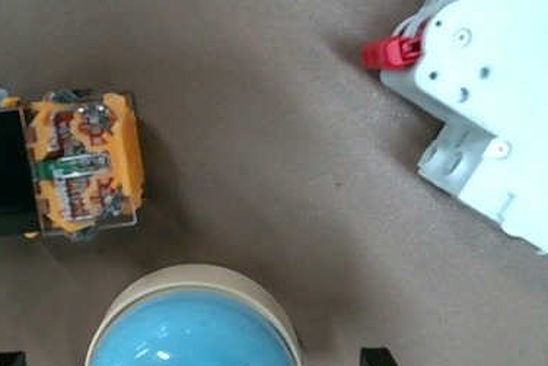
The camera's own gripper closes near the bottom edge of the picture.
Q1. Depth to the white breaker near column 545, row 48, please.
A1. Roughly 12 centimetres.

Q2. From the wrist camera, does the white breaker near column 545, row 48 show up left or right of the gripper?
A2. I'm going with right.

